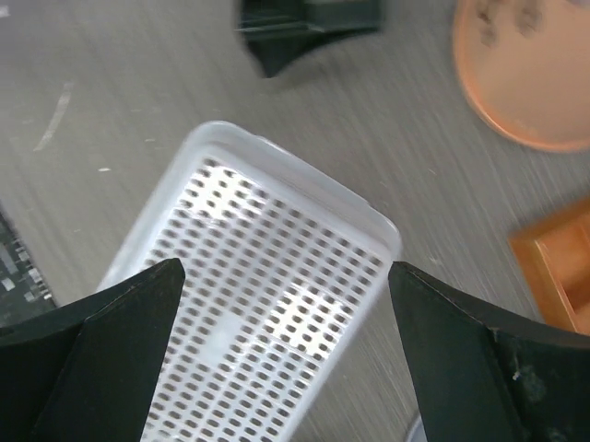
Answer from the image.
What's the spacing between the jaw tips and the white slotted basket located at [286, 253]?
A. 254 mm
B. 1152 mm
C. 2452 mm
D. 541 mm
A
